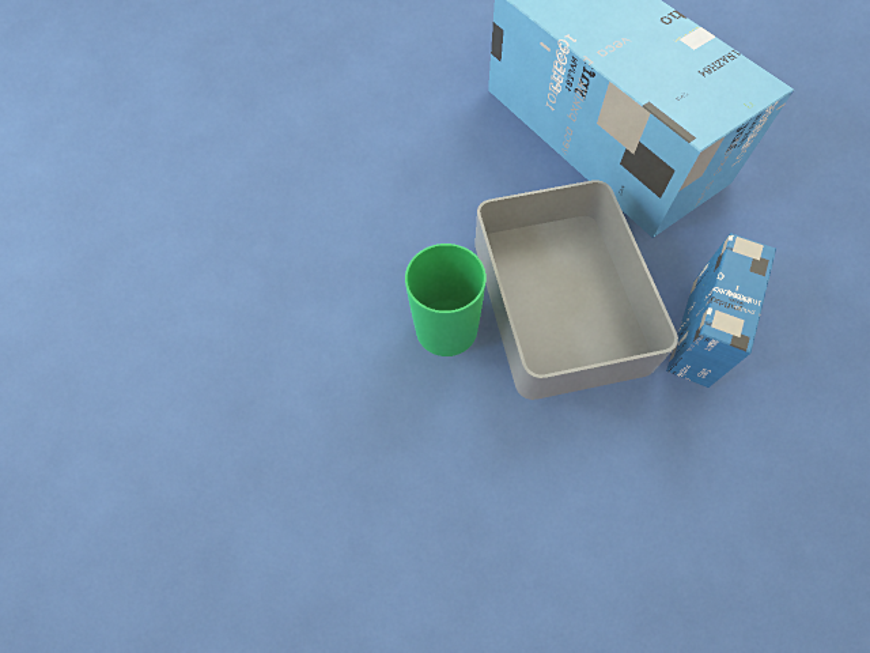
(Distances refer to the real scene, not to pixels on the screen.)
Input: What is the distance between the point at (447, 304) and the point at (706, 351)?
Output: 0.17 metres.
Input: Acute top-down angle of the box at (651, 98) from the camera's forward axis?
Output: 32°.
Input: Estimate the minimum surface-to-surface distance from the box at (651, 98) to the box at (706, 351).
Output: 0.04 metres.
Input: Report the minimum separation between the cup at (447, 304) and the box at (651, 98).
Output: 0.15 metres.
